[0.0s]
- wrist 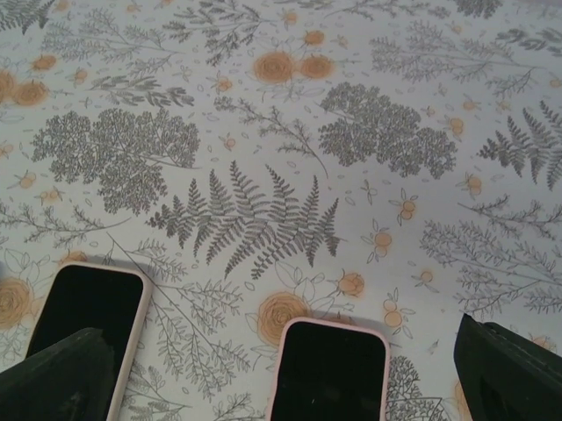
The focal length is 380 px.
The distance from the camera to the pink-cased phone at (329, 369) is 253 mm.
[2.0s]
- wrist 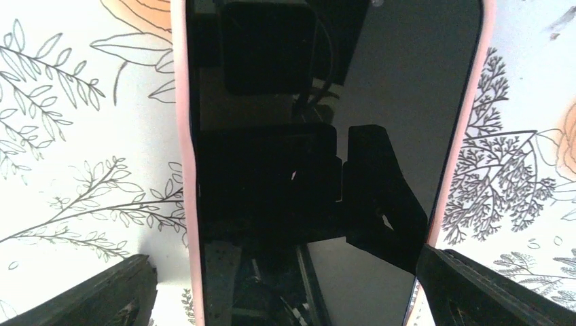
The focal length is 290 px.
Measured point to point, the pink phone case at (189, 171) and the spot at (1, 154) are 49 mm apart.
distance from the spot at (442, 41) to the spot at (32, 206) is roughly 126 mm
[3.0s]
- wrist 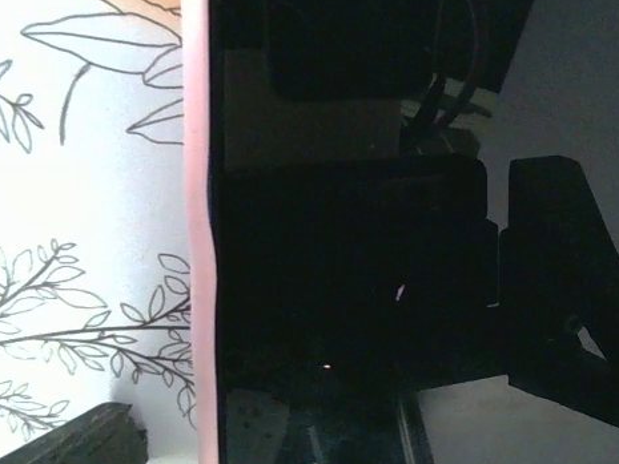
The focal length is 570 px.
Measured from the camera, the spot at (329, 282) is 89 mm away.
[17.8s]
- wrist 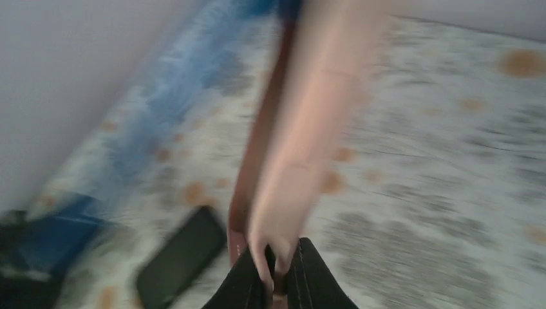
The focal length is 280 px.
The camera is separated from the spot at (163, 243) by 395 mm.
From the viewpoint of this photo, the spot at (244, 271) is 69 mm away.
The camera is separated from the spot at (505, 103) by 284 mm.
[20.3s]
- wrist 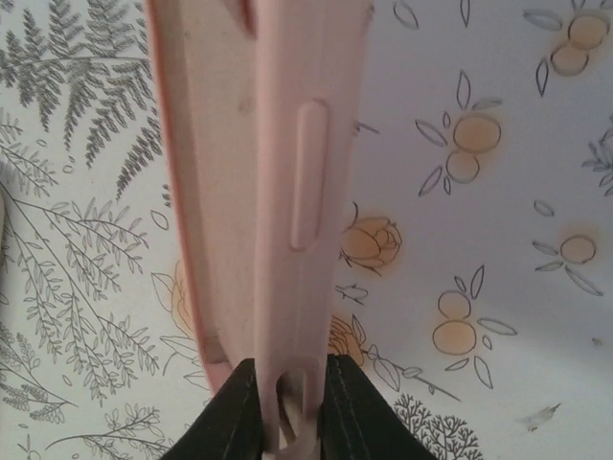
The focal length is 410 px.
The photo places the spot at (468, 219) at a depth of 124 mm.
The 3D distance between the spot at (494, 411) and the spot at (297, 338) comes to 95 mm.
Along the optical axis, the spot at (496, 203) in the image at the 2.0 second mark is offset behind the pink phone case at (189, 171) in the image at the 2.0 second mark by 22 mm.
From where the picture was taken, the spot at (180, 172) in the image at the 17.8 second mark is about 440 mm away.
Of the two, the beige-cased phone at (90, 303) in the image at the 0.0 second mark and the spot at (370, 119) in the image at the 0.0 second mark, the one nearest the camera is the beige-cased phone at (90, 303) in the image at the 0.0 second mark.
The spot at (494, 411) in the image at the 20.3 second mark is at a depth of 126 mm.
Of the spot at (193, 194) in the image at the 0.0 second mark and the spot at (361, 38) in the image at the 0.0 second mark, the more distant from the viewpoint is the spot at (361, 38) in the image at the 0.0 second mark.
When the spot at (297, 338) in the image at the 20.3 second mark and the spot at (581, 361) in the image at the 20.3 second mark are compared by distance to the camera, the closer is the spot at (297, 338) in the image at the 20.3 second mark.
